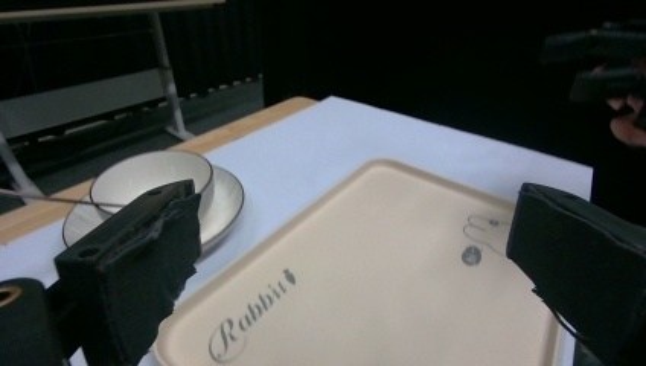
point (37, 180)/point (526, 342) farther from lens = point (37, 180)
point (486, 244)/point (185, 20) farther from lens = point (185, 20)
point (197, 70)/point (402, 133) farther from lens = point (197, 70)
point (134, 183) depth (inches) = 14.0
